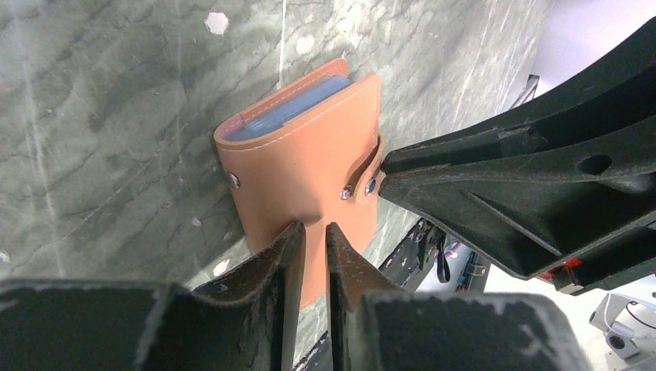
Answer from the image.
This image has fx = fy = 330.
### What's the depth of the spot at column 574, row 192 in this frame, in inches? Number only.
5.2

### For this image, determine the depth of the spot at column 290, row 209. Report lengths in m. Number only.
0.137

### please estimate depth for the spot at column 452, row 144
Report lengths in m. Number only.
0.150

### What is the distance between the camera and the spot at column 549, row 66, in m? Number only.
0.509

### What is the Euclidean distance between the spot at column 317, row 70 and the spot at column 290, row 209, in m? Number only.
0.059

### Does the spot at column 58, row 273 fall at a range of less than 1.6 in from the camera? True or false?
false

